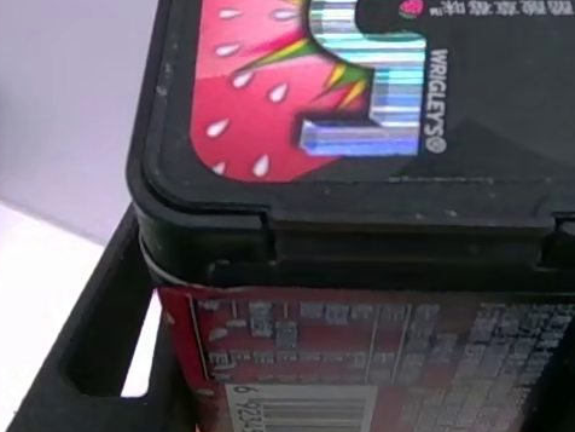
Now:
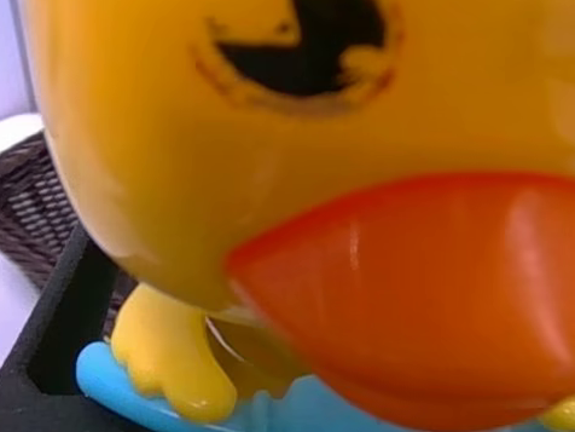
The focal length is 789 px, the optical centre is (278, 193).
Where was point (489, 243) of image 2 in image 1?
out of view
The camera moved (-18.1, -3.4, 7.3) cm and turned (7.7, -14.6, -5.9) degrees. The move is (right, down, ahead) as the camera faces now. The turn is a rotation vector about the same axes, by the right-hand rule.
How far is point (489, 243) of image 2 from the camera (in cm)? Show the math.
Same point in image 1: out of view, so can't triangulate
Depth: about 6.2 cm
